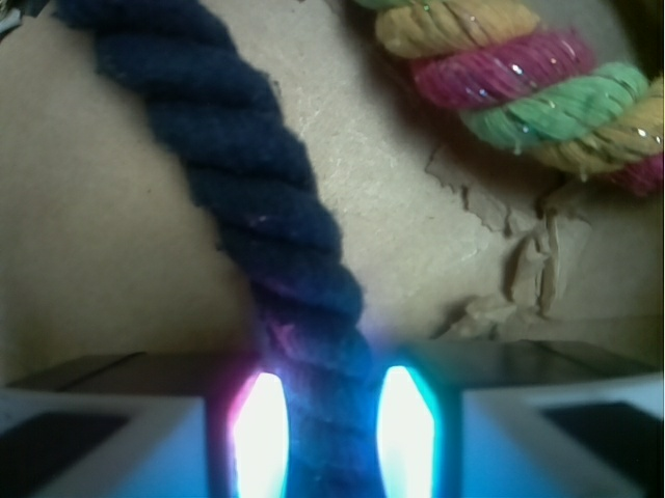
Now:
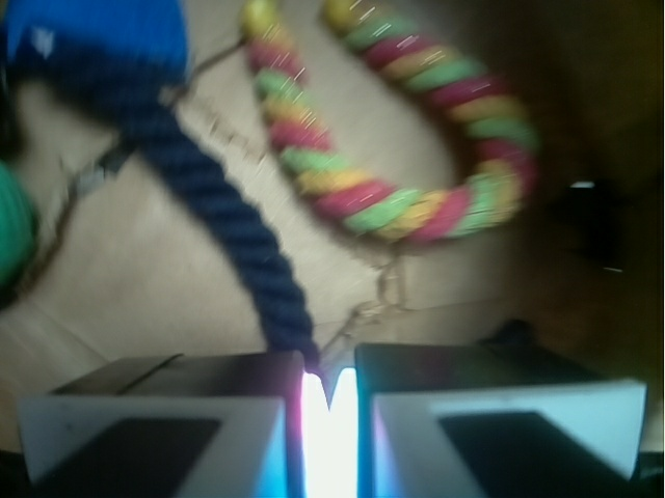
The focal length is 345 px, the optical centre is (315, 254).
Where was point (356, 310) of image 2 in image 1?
[460, 310]
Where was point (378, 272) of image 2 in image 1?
[511, 242]
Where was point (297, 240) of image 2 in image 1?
[359, 164]
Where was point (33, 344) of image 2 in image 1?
out of view
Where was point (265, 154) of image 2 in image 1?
out of view
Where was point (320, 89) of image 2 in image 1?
out of view
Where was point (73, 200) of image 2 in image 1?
out of view
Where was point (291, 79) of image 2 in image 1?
out of view
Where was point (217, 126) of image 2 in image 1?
out of view
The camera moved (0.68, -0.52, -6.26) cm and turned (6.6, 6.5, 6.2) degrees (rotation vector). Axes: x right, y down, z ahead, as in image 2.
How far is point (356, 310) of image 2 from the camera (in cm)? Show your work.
In image 1: (460, 310)
Lens distortion: small
With the camera's turn undone = (460, 310) rotated by (-6.6, -6.5, -6.2) degrees = (426, 335)
Parallax in x = 426 - 356 = 70 px
Pixels from centre = 426 - 315 = 111 px
Depth = (focal length × move right - pixels from centre × move ahead) / parallax = (345 × 0.68 - 111 × (-6.26)) / 70 = (234.6 - (-694.86)) / 70 = 929.46 / 70 = 13.3 cm
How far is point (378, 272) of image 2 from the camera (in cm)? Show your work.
In image 1: (511, 242)
Lens distortion: small
With the camera's turn undone = (511, 242) rotated by (-6.6, -6.5, -6.2) degrees = (462, 263)
Parallax in x = 462 - 378 = 84 px
Pixels from centre = 462 - 315 = 147 px
Depth = (focal length × move right - pixels from centre × move ahead) / parallax = (345 × 0.68 - 147 × (-6.26)) / 84 = (234.6 - (-920.22)) / 84 = 1154.82 / 84 = 13.7 cm
